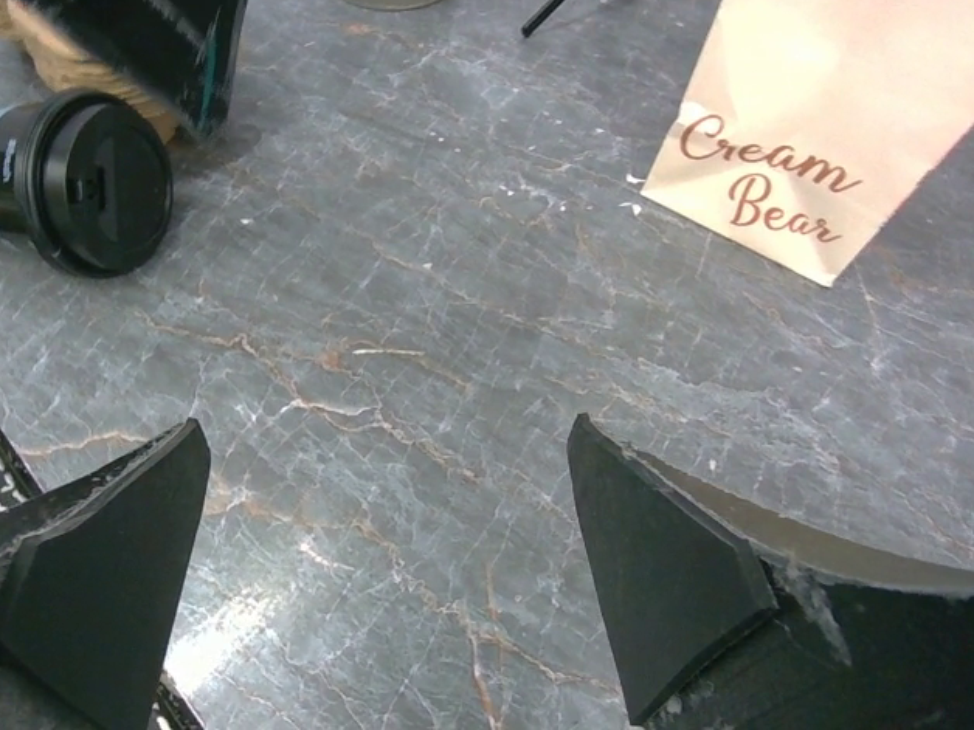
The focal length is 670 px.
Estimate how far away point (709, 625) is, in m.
0.085
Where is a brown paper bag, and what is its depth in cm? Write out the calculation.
Pixel: (850, 75)
Edge pixels: (714, 24), (954, 144)
Span in the image = √((954 − 714)² + (144 − 24)²) = 268 px
Physical span ≈ 11.0 cm
Distance from the camera = focal length × physical span ÷ span in the image = 670 × 11.0 ÷ 268 = 27.5 cm
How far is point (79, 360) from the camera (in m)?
0.325
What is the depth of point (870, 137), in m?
0.292
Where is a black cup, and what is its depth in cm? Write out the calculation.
Pixel: (42, 172)
Edge pixels: (21, 245), (81, 91)
Span in the image = √((81 − 21)² + (245 − 91)²) = 165 px
Physical span ≈ 7.6 cm
Distance from the camera = focal length × physical span ÷ span in the image = 670 × 7.6 ÷ 165 = 30.9 cm
